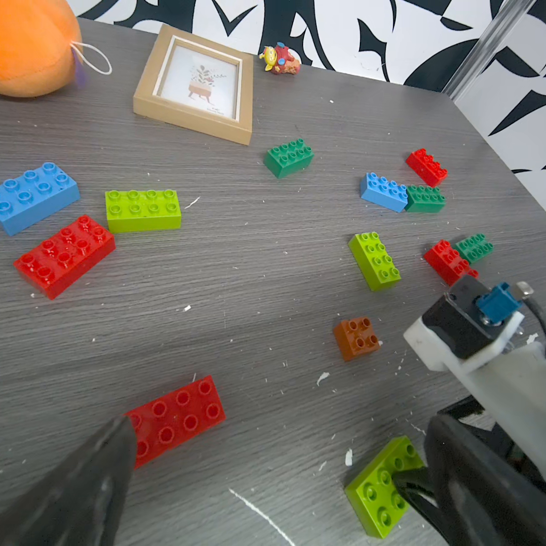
Input: In the camera image, which way does the gripper travel when it goes straight from the blue brick near (28, 198) over to the orange-brown brick near (356, 338): left or right?
Output: right
Input: A crop window is centered on the lime brick near (377, 501). To re-center it on the blue brick near (28, 198), which way should it slide, right or left?
Output: left
Input: If someone looks at a mirrored copy of this photo, which side, left or right, should they search for the lime brick near (377, 501)?
Output: left
Input: A hand reaching in from which edge of the photo is more likely to knock the orange-brown brick near (356, 338), left or right?
Output: right
